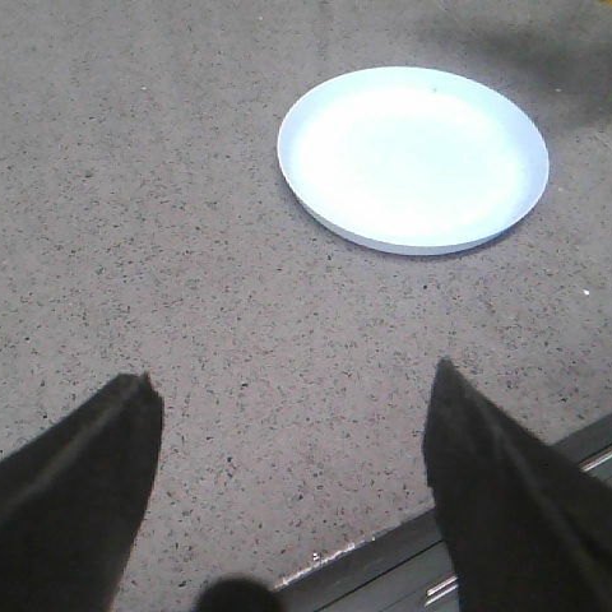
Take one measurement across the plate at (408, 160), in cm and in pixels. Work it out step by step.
Real span ≈ 18.0 cm
Edge pixels: (279, 160), (547, 160)
Span in the image = 547 - 279 = 268 px
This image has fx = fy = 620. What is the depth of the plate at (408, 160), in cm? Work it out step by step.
Depth = focal length × real span / span in the image = 620 × 18.0 / 268 = 41.6 cm
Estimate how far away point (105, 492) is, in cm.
9.4
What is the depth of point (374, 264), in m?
0.389
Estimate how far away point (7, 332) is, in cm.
35.8
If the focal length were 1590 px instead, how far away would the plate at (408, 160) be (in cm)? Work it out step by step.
Depth = focal length × real span / span in the image = 1590 × 18.0 / 268 = 106.8 cm
